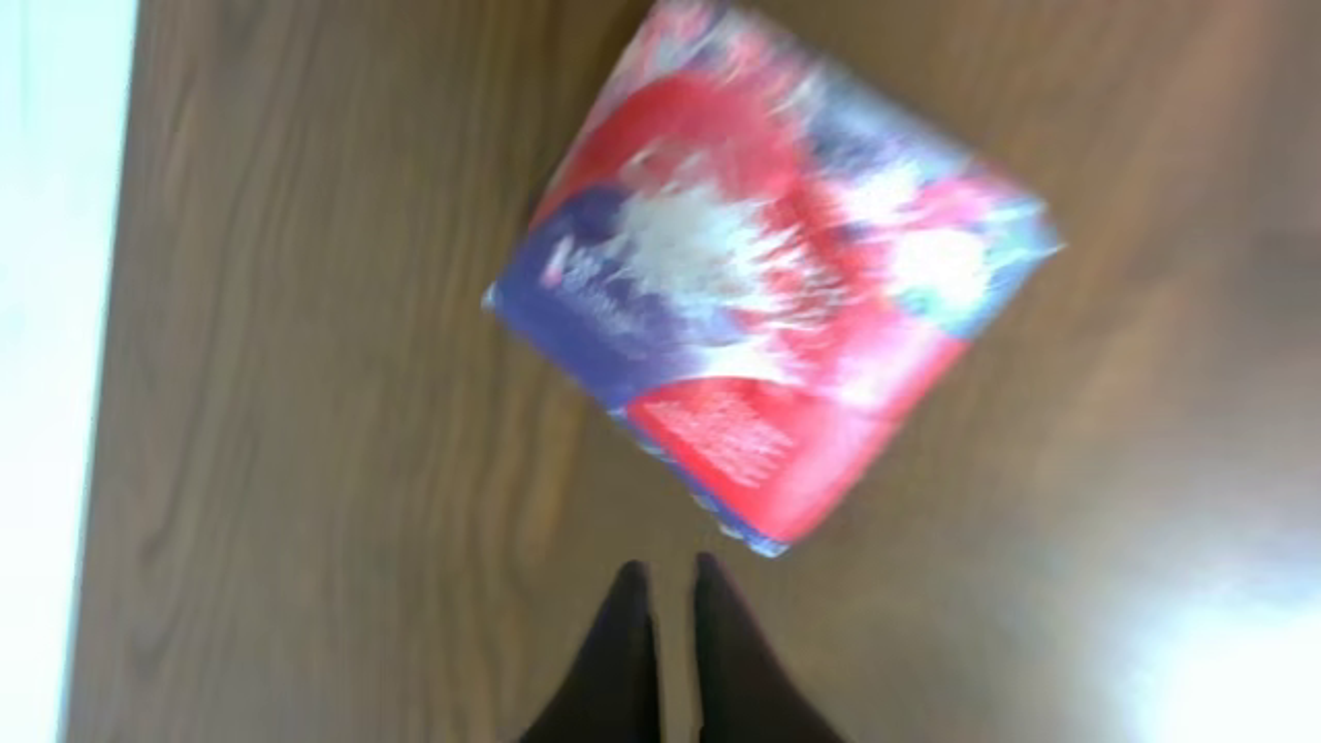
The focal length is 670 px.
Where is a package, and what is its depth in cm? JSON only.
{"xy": [772, 259], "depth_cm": 18.9}
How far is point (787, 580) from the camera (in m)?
0.251
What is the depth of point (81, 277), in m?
0.422
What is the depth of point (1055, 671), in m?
0.215
